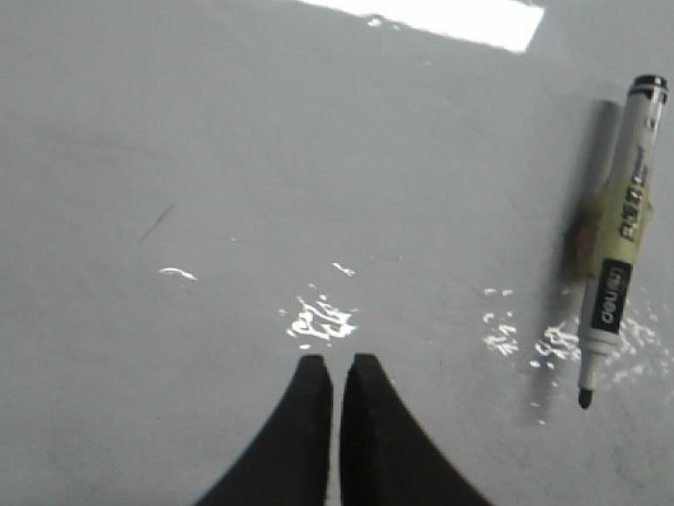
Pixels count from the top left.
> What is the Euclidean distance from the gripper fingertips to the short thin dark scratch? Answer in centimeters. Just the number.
12.8
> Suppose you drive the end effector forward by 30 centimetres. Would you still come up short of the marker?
no
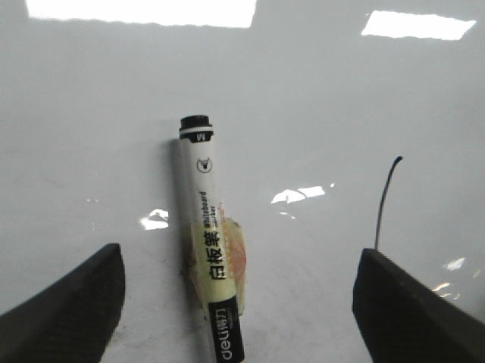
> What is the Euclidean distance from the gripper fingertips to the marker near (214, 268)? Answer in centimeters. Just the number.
4.9
